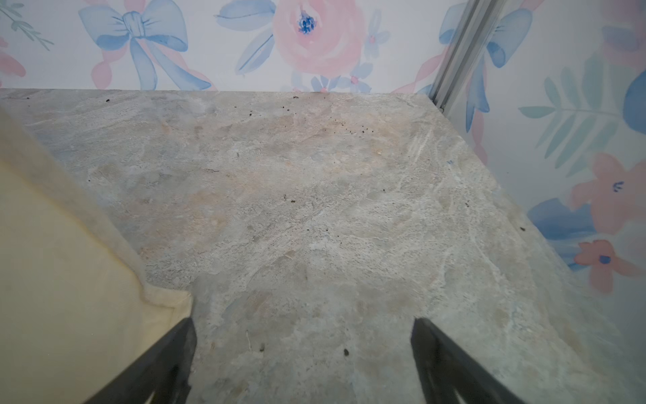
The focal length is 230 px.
Straight-line distance, pixel (x=190, y=230) to pixel (x=170, y=302)? (Unit: mm) Roughly is fine. -> about 62 millimeters
Distance of pixel (x=403, y=54) from camera < 800 millimeters? (yes/no) -> yes
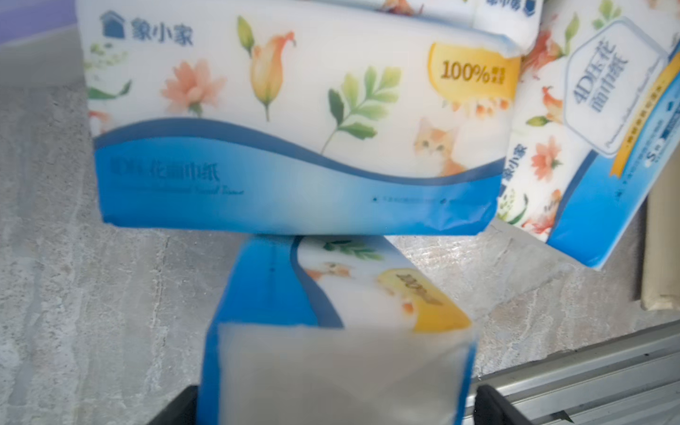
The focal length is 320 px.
Straight-line distance, pixel (x=489, y=297) to pixel (x=432, y=340)? (Unit: mm) Roughly is fine. -> about 182 millimeters
Distance of pixel (x=472, y=103) from camera < 130 millimeters? (yes/no) -> yes
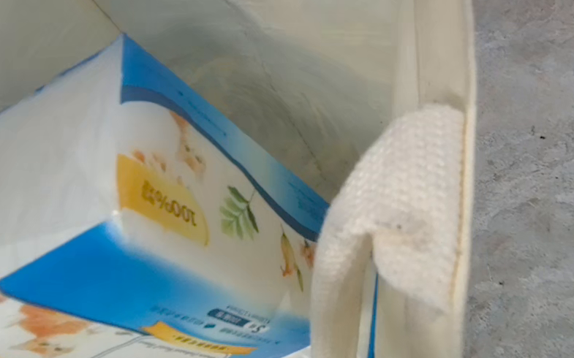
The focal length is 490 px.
Straight-line distance, pixel (x=244, y=329) to pixel (x=378, y=248)? (Unit: mm) Roughly is fine. -> about 100 millimeters
Distance of pixel (x=232, y=125) from camera < 90 millimeters? (yes/no) -> no
